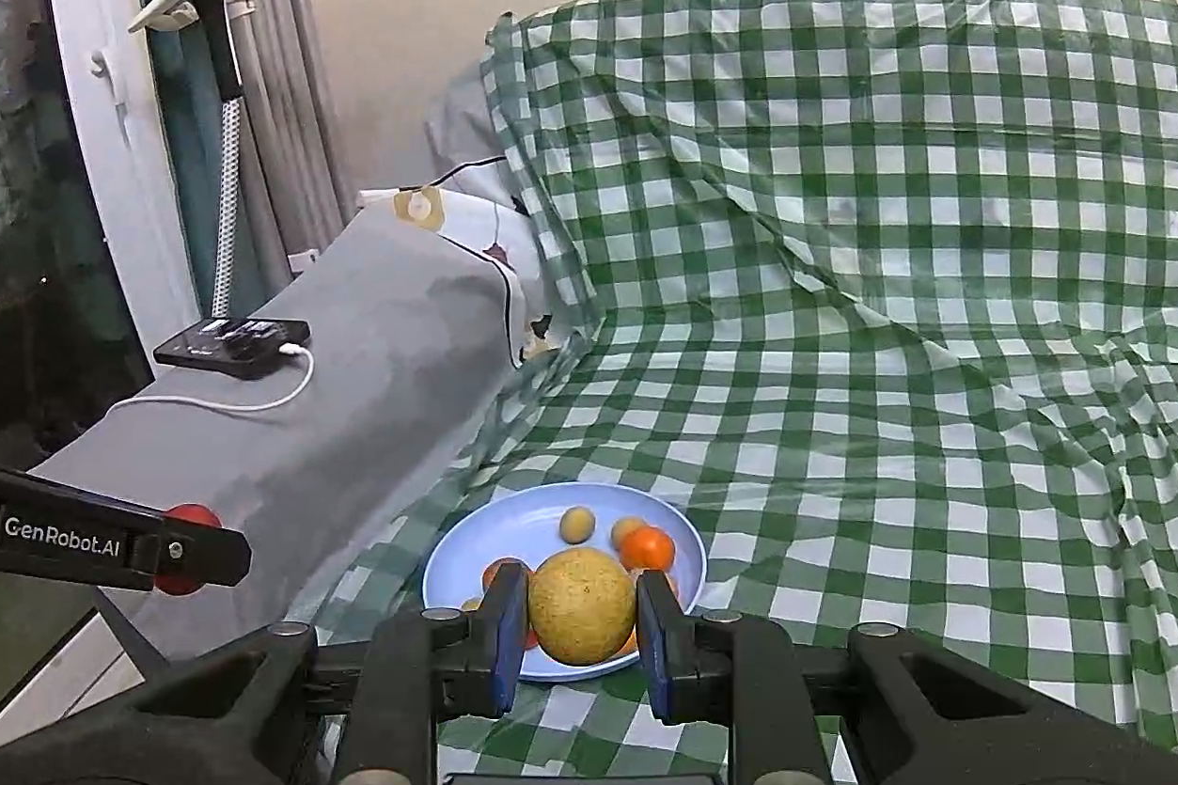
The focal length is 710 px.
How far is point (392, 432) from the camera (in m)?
0.60
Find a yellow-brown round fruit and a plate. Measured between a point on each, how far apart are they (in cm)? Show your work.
Yellow-brown round fruit: at (581, 602), depth ≈ 12.9 cm
Plate: at (519, 525), depth ≈ 54.6 cm
Offset across the image ≈ 7.0 cm
Depth offset = 54.6 - 12.9 = 41.7 cm
Distance = sqrt(offset across the image^2 + depth offset^2) = sqrt(7.0^2 + 41.7^2) = 42.3 cm
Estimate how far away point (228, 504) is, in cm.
43.8
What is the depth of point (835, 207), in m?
0.73
